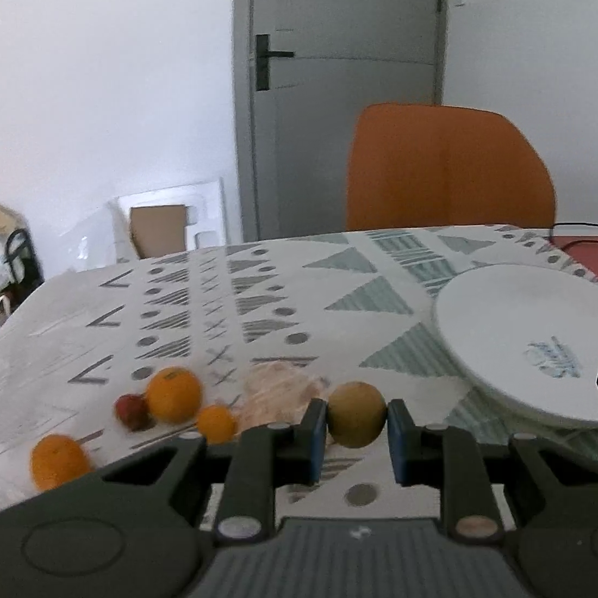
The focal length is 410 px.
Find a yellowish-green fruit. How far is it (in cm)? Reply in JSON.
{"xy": [356, 413], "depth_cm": 13.9}
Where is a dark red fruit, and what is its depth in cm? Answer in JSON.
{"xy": [132, 411], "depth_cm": 23.4}
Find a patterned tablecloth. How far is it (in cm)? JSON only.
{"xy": [266, 298], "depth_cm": 37.9}
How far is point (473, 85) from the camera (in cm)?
137.4
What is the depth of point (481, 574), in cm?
4.7
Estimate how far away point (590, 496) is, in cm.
6.2
